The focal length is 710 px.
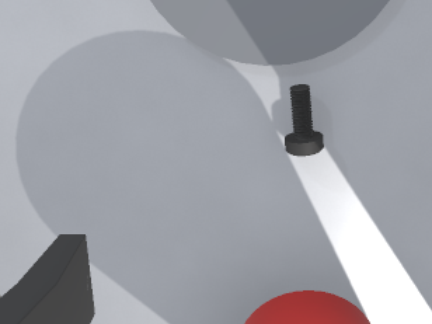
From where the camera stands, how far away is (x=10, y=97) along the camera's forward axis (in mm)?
286

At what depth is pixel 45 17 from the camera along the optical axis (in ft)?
0.899

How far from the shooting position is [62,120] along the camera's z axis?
0.288 m

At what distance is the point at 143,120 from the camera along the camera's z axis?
0.939ft

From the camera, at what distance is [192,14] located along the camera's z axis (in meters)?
0.266

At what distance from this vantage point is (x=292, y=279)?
30.8cm
